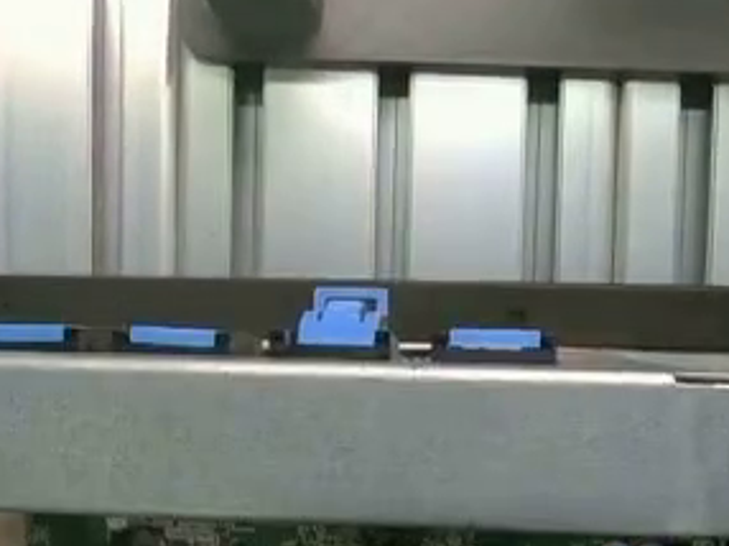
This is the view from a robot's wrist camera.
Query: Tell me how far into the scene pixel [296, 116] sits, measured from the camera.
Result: ~28 cm
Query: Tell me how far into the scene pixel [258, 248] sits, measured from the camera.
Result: ~28 cm
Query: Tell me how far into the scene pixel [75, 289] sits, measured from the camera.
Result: ~26 cm
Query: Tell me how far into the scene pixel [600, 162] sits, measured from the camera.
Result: ~27 cm
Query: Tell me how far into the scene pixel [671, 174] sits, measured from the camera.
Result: ~27 cm
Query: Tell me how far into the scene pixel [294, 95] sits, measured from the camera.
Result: ~28 cm
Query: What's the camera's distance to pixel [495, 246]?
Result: ~27 cm
